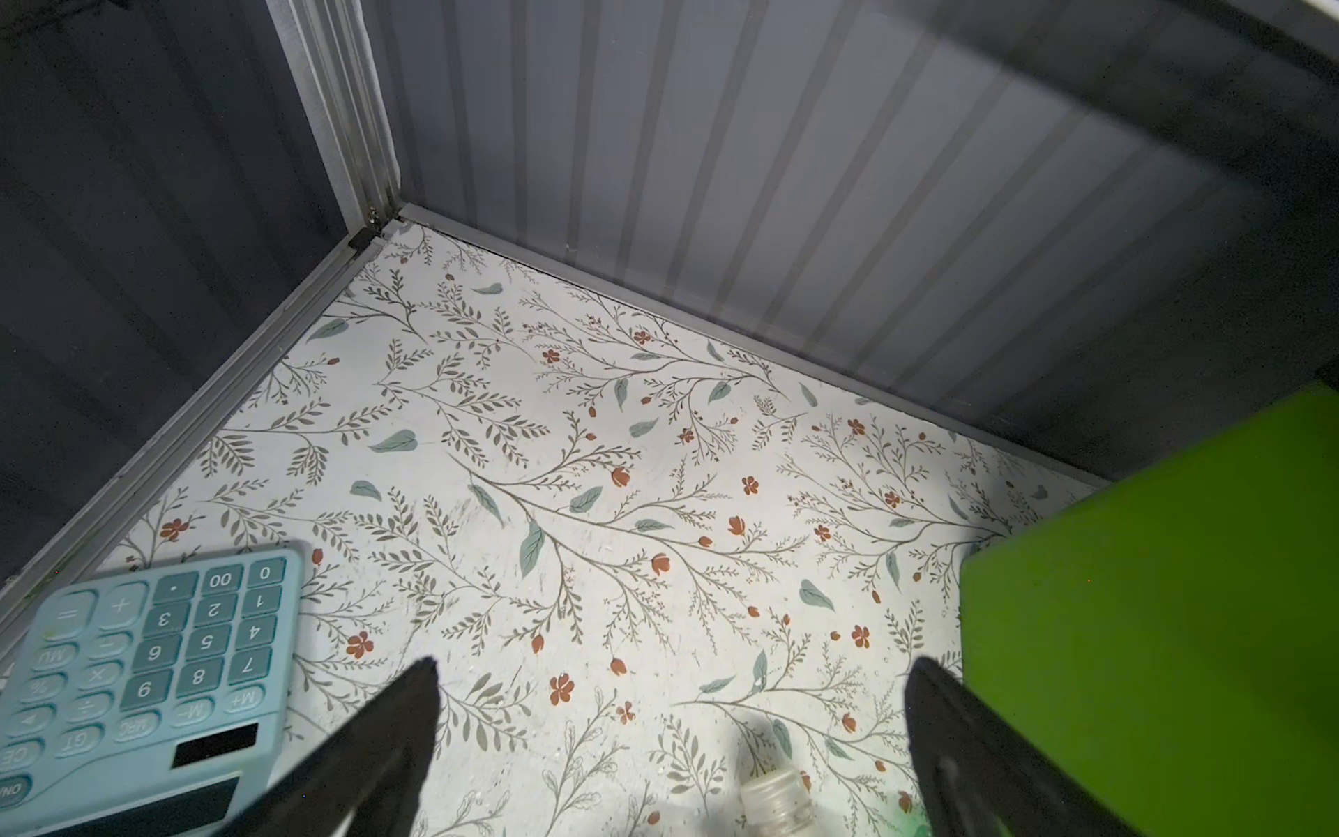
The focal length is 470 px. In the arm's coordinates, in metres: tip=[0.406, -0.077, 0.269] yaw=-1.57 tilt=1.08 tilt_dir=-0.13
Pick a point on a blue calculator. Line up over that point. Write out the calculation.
Blue calculator: pixel (146, 692)
Going straight down, the gripper lands at: (567, 740)
Error right in the image ≈ -0.218 m
Error up in the image ≈ 0.019 m
Image right, in the arm's axes = (cos(yaw), sin(yaw)) = (cos(-1.57), sin(-1.57)) = (0.001, -1.000)
Image up, in the arm's axes = (-sin(yaw), cos(yaw)) = (1.000, 0.001)
Move = error right × image right + error up × image up = -0.218 × (0.001, -1.000) + 0.019 × (1.000, 0.001) = (0.019, 0.218) m
Target = tip + move = (0.406, -0.077) + (0.019, 0.218) = (0.425, 0.141) m
Distance to move = √(0.019² + 0.218²) = 0.219 m
Already lined up (within 0.02 m)? 0.219 ≥ 0.02, so no
